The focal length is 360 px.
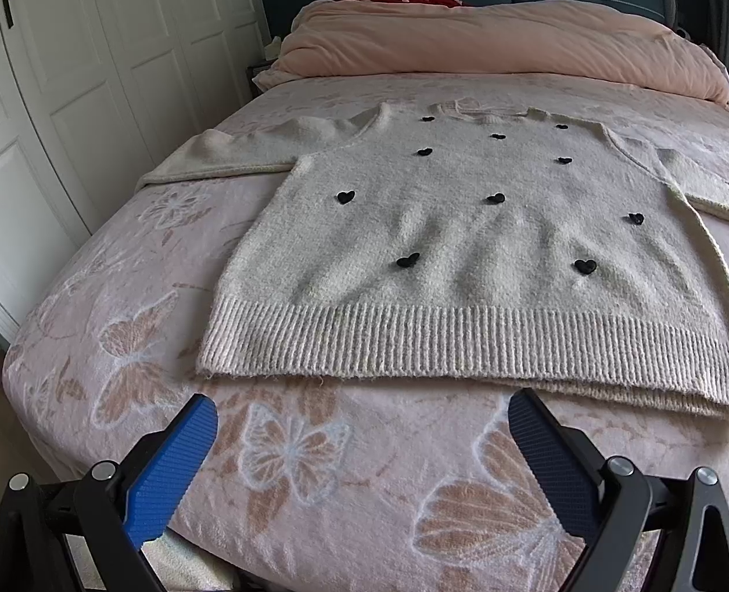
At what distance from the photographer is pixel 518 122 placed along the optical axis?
47.9 cm

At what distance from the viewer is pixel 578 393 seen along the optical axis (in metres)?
0.183

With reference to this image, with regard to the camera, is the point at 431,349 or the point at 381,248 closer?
the point at 431,349

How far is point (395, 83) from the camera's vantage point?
29.54 inches

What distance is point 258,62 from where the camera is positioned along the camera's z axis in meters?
1.590

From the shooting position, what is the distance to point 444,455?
17.9 cm

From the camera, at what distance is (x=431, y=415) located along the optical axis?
0.196 metres

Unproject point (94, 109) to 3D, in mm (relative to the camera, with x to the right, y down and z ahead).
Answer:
(-853, -587, 779)

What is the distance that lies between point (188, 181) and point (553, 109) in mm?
670

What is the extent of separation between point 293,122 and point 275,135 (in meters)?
0.037

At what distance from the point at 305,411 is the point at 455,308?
0.121 meters

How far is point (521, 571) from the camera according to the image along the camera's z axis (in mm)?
127

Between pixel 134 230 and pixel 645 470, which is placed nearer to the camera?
pixel 645 470

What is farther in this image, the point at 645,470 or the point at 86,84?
the point at 86,84

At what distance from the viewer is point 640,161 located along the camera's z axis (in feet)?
1.218

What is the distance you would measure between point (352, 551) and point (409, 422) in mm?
81

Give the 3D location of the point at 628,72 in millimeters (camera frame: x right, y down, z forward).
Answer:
(853, -717, 744)

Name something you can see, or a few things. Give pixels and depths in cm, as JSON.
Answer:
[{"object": "rolled pink duvet", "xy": [488, 46], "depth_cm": 77.0}, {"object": "cream knitted sweater", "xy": [477, 255], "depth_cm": 27.7}, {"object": "pink butterfly-patterned blanket", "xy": [337, 492], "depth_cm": 17.3}]
